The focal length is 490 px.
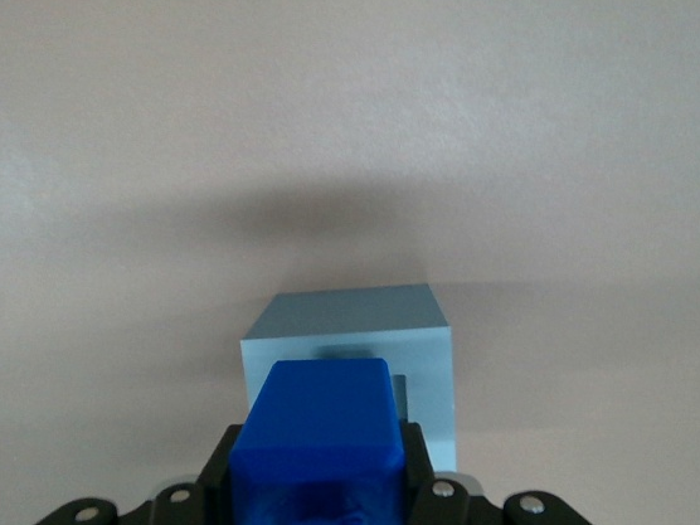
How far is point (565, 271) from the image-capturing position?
278 mm

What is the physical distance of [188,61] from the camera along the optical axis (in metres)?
0.27

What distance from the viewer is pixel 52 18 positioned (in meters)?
0.26

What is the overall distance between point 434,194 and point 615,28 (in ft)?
0.42

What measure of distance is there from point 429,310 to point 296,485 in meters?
0.12

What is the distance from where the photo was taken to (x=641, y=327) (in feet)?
0.93

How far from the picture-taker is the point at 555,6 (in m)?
0.25

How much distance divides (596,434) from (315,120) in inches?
10.04

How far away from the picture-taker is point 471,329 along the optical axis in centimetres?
28.7

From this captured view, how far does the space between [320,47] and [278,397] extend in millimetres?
190

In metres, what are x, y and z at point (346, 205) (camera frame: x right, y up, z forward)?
(-0.002, 0.032, 0.276)

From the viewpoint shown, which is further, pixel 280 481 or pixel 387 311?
pixel 387 311

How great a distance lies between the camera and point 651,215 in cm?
27.1

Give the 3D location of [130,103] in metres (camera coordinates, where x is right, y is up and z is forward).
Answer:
(-0.122, 0.088, 0.270)

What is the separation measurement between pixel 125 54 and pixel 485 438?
1.005 ft

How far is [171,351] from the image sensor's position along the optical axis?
29.6 centimetres

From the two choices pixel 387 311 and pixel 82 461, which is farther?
pixel 82 461

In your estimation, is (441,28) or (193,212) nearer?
(441,28)

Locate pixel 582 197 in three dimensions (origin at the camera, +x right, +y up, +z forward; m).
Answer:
(0.131, 0.037, 0.270)

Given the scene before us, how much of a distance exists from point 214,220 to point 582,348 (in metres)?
0.23

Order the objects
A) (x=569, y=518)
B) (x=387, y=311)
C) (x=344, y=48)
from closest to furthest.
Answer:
(x=569, y=518)
(x=387, y=311)
(x=344, y=48)

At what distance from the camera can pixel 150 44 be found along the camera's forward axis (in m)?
0.26

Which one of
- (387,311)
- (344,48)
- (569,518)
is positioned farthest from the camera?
(344,48)
